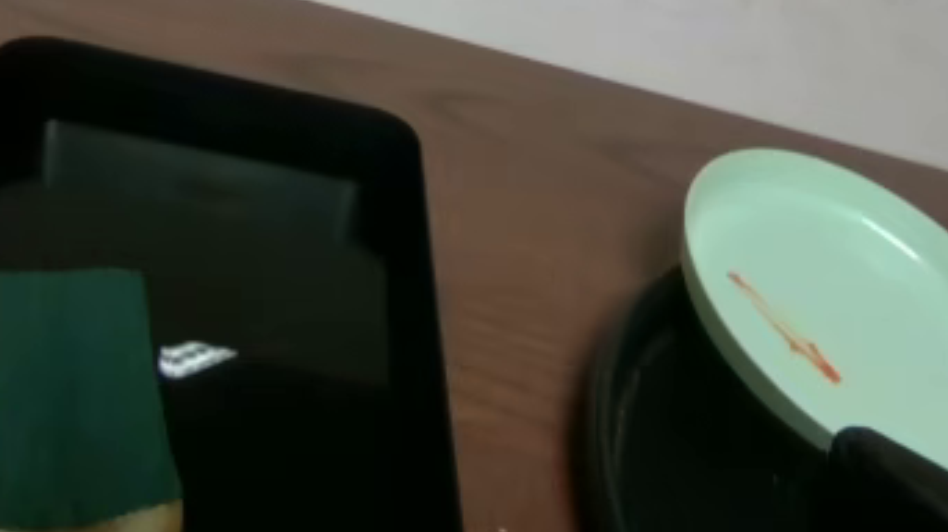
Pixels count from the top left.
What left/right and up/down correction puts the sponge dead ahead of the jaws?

left: 8.7cm and down: 12.3cm

